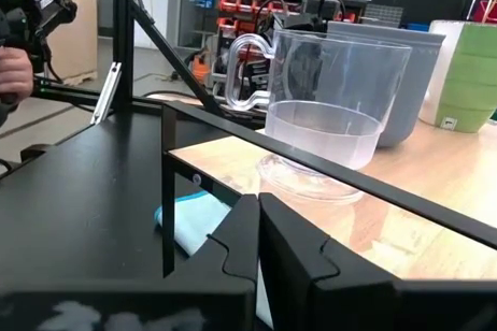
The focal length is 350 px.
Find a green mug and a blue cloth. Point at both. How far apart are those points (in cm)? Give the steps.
Green mug: at (484, 49), depth ≈ 30.8 cm
Blue cloth: at (202, 211), depth ≈ 40.0 cm
Offset across the image ≈ 30.3 cm
Depth offset = 40.0 - 30.8 = 9.2 cm
Total distance = sqrt(offset across the image^2 + depth offset^2) = sqrt(30.3^2 + 9.2^2) = 31.7 cm
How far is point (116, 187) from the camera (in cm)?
46.4
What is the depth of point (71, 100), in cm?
81.7
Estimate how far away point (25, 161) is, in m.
0.50
